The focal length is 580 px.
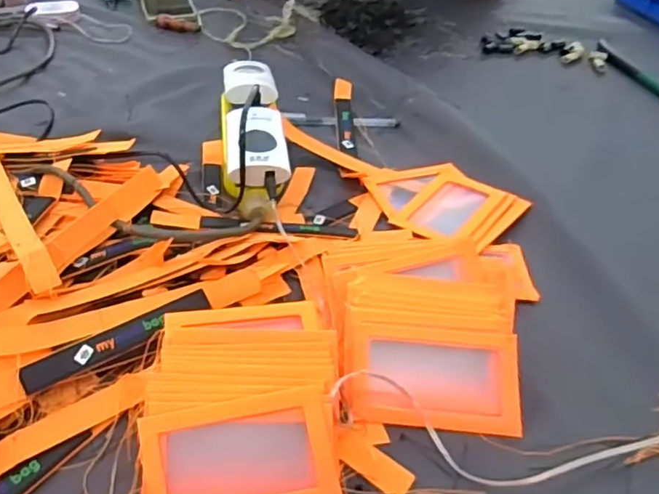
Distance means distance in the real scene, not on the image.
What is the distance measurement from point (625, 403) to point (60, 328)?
379 millimetres

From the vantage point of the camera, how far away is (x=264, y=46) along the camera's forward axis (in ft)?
2.62

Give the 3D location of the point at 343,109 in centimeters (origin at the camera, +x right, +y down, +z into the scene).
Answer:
(0.9, -15.6, 67.0)

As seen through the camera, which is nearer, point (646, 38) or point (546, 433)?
point (546, 433)

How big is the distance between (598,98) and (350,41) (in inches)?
11.92

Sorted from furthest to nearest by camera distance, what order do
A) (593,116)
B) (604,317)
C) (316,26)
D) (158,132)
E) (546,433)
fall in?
(316,26), (593,116), (158,132), (604,317), (546,433)

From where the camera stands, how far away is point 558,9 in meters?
1.00

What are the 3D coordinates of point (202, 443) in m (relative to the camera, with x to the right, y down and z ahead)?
(-0.074, 0.112, 0.319)

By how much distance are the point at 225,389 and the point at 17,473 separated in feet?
0.42

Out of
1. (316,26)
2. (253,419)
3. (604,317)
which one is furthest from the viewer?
(316,26)

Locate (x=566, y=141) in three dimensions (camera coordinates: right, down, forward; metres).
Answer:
(0.244, -0.114, 0.686)

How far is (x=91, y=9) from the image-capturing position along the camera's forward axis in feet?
2.69

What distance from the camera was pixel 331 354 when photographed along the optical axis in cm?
36.5

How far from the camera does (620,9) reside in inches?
39.80

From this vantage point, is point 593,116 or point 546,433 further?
point 593,116

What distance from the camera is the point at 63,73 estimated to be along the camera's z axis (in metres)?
0.68

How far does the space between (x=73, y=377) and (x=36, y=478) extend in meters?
0.07

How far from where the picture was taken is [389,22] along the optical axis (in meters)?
0.87

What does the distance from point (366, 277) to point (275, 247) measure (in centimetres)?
9.0

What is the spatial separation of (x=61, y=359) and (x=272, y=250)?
7.56 inches

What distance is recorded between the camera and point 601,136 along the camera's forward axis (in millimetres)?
689

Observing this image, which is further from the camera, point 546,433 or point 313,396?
point 546,433

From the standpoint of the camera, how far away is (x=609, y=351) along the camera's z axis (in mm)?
465
